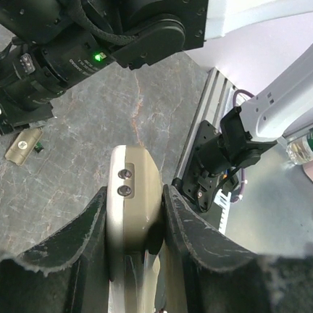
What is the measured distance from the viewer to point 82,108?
0.49 meters

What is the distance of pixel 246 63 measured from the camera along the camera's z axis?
0.78 metres

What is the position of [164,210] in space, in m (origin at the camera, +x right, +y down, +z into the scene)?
(0.003, 0.020, 0.118)

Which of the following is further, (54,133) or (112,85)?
(112,85)

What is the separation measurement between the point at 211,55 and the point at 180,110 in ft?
0.75

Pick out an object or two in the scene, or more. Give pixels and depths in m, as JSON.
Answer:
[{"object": "pale remote", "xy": [133, 202], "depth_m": 0.115}]

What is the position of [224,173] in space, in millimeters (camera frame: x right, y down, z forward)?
(134, 33, 627)

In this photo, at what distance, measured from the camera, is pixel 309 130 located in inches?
31.95

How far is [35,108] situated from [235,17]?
197 millimetres

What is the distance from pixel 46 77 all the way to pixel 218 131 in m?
0.46

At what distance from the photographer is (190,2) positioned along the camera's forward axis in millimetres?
222

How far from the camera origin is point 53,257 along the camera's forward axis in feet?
0.23

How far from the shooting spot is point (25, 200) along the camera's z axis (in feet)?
1.23

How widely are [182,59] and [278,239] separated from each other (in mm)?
449

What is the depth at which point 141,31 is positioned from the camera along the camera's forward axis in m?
0.23

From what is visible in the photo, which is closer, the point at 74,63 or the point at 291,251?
the point at 74,63

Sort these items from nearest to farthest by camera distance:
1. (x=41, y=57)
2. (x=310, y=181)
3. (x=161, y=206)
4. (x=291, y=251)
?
1. (x=161, y=206)
2. (x=41, y=57)
3. (x=291, y=251)
4. (x=310, y=181)

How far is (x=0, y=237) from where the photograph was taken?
0.34 m
